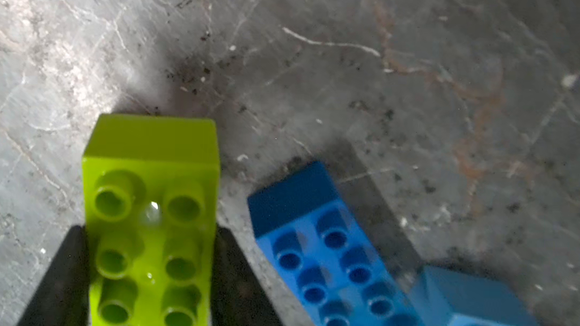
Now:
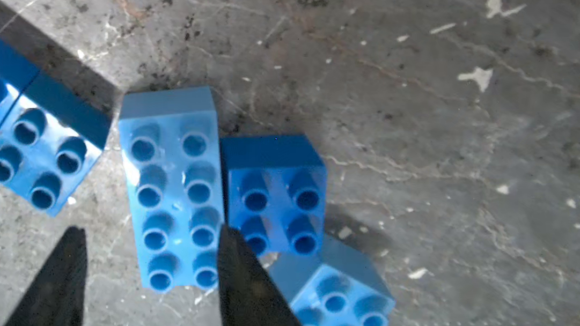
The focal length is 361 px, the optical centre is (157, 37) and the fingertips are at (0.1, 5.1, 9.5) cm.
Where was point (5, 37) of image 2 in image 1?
[343, 187]
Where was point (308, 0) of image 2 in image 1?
out of view
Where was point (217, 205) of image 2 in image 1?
out of view
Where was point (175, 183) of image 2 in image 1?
out of view
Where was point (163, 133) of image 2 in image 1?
out of view
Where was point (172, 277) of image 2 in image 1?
out of view
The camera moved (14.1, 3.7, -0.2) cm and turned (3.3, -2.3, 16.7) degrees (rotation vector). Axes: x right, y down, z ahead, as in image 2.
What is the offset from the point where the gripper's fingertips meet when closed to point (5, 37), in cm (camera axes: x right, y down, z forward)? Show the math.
Match in image 1: (343, 187)
Lens distortion: small
With the camera's turn undone = (343, 187) rotated by (-3.3, 2.3, -16.7) degrees = (406, 150)
Shift in x = 406 - 5 = 401 px
Pixels from centre = 406 - 157 = 249 px
Depth = (focal length * move right - pixels from centre * move ahead) / shift = (361 * 14.1 - 249 * (-0.2)) / 401 = (5090.1 - (-49.8)) / 401 = 5139.9 / 401 = 12.8 cm
Right of the camera = (x - centre x) * depth / focal length = (5 - 157) * 12.8 / 361 = -5.4 cm
Down from the camera = (y - centre y) * depth / focal length = (37 - 37) * 12.8 / 361 = 0.0 cm
From the fingertips = (right, down, depth) - fingertips = (-5.4, 0.0, 12.8) - (0.1, 5.1, 9.5) = (-5.5, -5.1, 3.3) cm
Would closing now pinch that exact spot? no
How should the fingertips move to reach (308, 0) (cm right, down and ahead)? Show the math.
Match in image 1: out of view, so can't triangulate
Depth ~ 12.2 cm
Right of the camera = (x - centre x) * depth / focal length = (308 - 157) * 12.2 / 361 = 5.1 cm
Down from the camera = (y - centre y) * depth / focal length = (0 - 37) * 12.2 / 361 = -1.3 cm
From the fingertips = (right, down, depth) - fingertips = (5.1, -1.3, 12.2) - (0.1, 5.1, 9.5) = (5.0, -6.4, 2.7) cm
Would closing now pinch that exact spot? no
